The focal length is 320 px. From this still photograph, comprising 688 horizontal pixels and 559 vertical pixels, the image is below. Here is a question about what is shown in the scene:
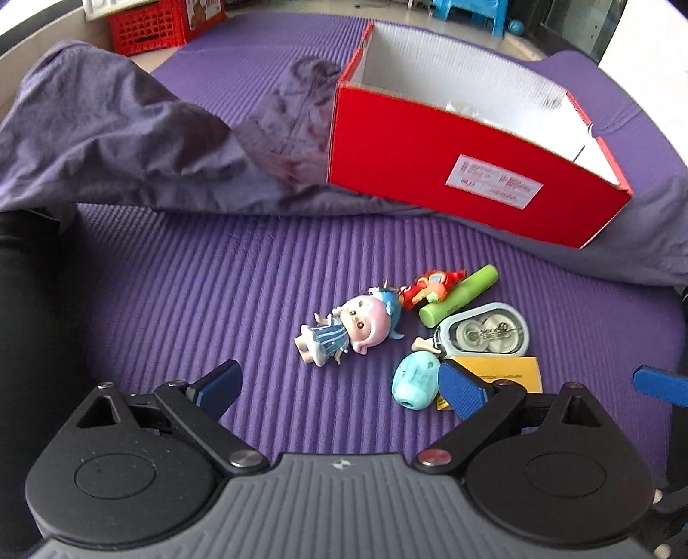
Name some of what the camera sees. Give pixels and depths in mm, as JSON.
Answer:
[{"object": "green tube", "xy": [460, 296], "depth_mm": 230}, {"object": "correction tape dispenser", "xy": [486, 330], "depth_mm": 219}, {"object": "purple ribbed mat", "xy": [180, 300], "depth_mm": 223}, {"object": "crumpled purple cloth", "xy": [107, 128], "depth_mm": 191}, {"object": "pink-headed doll", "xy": [344, 330], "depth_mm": 199}, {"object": "open red box", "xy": [469, 180], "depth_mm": 241}]

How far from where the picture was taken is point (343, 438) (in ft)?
0.614

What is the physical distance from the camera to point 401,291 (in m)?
0.232

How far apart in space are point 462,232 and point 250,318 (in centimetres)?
20.3

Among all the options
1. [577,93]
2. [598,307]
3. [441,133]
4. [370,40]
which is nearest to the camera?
[441,133]

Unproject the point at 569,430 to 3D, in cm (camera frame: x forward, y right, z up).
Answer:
(5.6, 5.4, -3.4)

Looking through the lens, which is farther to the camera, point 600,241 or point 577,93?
point 577,93

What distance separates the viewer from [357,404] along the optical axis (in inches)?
7.84

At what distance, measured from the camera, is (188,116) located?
0.210 meters

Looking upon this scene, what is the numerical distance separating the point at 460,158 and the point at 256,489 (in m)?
0.246

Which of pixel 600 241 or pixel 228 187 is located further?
pixel 600 241

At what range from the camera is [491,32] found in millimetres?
996

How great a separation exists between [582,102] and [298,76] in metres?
0.763

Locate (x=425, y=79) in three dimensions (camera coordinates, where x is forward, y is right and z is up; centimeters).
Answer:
(34.3, 10.9, 26.6)

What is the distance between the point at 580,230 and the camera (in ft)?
0.825

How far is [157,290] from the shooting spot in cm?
22.5

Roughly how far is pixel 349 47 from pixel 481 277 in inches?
22.63

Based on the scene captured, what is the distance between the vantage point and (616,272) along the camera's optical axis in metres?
0.267
